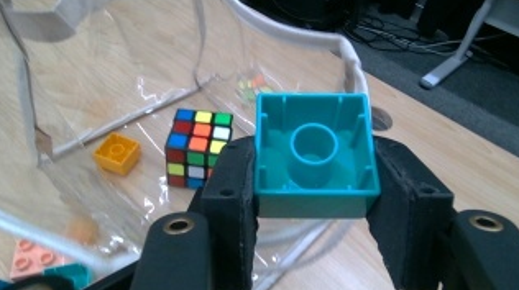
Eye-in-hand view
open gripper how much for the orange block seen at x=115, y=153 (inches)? 1.5 in, roughly.
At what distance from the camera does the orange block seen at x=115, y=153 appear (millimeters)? 348 mm, roughly.
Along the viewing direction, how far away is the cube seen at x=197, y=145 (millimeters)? It's roughly 319 mm from the lens.
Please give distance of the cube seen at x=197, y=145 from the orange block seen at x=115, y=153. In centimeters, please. 9.3 cm or so.
